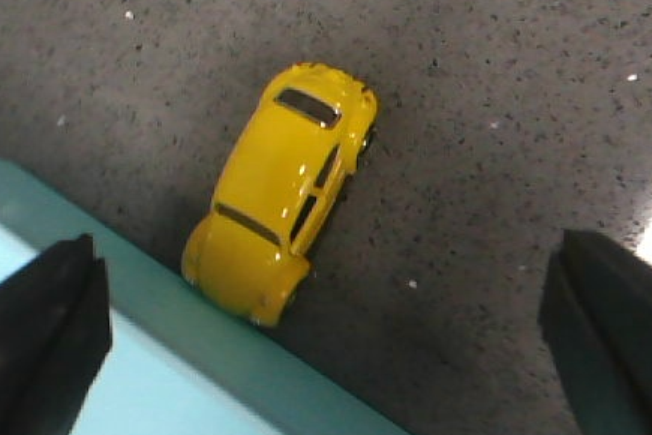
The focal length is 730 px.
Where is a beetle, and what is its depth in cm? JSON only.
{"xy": [284, 185], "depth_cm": 27.4}
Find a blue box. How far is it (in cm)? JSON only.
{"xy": [171, 423], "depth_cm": 30.4}
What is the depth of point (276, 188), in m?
0.274
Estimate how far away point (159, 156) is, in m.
0.329
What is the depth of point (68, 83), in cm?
34.7
